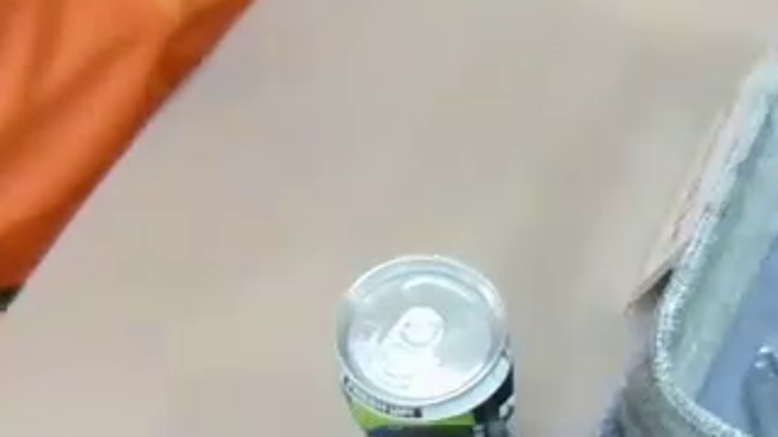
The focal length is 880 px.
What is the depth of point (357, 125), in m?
0.472
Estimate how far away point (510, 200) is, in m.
0.441
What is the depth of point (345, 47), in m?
0.499
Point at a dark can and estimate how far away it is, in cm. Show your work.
Pixel: (427, 367)
Endpoints: (352, 411), (513, 391)
Size in the image = sqrt((513 - 352)^2 + (411 - 391)^2) = 162 px
Real size: about 5.0 cm
Distance from the camera = focal length * real size / size in the image = 880 * 5.0 / 162 = 27.2 cm
